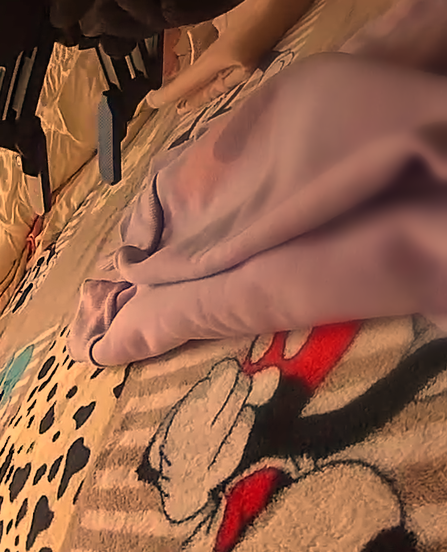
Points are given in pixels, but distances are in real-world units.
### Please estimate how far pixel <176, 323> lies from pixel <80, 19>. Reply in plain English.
Around 151 millimetres, point to point.

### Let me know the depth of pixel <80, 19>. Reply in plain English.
I'd estimate 255 millimetres.

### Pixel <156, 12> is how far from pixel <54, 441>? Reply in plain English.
Roughly 299 millimetres.

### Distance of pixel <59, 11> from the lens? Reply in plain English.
245 millimetres, roughly.

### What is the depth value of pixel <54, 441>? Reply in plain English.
The depth is 405 millimetres.

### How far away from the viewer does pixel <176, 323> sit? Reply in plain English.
It's 296 millimetres away.

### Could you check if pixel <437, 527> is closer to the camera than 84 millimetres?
no

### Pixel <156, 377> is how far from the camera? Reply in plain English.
The camera is 334 millimetres from pixel <156, 377>.

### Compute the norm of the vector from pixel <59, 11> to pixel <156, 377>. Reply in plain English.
197 millimetres

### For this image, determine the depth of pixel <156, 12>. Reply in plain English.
Its depth is about 230 millimetres.

